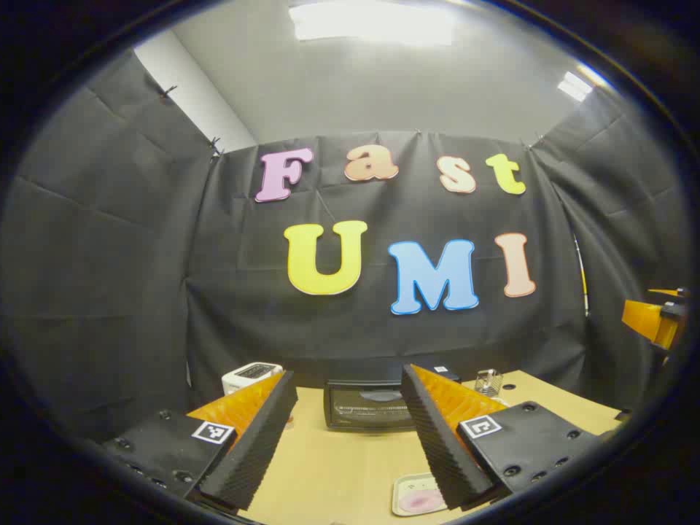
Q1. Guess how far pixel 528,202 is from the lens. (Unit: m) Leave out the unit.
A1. 0.941

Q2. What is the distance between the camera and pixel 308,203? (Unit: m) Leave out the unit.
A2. 1.054

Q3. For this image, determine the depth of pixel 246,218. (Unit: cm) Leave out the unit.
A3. 106.1

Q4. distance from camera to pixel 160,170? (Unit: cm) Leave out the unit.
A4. 74.7

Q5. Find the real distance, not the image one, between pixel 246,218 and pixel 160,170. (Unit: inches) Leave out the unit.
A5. 21.4

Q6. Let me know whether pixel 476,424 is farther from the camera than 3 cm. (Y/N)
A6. Y

